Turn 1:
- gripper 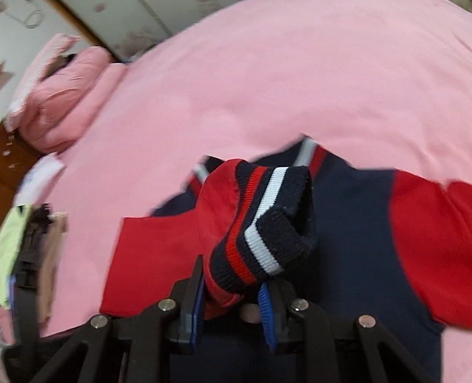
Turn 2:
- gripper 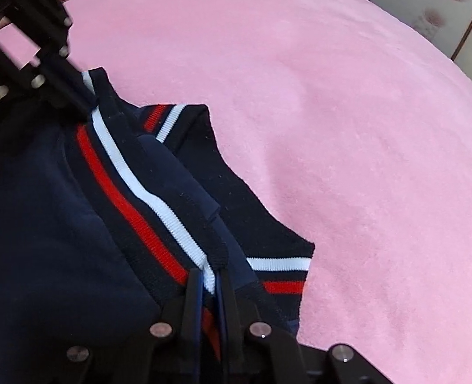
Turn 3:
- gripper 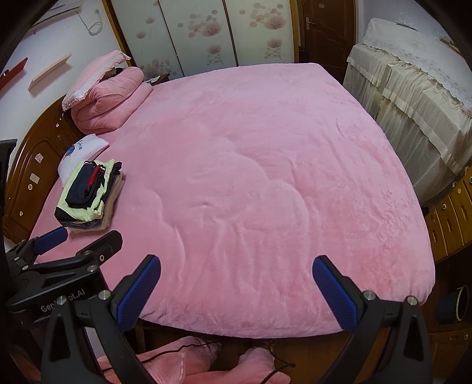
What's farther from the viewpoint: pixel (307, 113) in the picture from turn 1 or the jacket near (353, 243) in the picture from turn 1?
pixel (307, 113) in the picture from turn 1
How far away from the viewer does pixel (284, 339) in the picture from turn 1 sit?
around 62 millimetres
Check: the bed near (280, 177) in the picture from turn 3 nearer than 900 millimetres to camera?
yes
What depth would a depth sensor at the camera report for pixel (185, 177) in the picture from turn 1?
around 285 millimetres
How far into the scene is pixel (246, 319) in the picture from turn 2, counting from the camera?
around 84 millimetres
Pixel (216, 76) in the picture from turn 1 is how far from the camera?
around 410 millimetres
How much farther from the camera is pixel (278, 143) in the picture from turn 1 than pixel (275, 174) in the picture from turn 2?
63 millimetres
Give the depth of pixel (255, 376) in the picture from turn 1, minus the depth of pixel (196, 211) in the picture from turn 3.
-352 millimetres
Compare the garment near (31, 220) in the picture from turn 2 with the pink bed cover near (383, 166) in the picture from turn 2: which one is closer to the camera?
the garment
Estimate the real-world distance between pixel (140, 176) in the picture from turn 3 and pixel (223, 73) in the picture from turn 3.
around 1024 millimetres
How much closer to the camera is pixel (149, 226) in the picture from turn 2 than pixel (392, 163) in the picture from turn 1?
37 millimetres
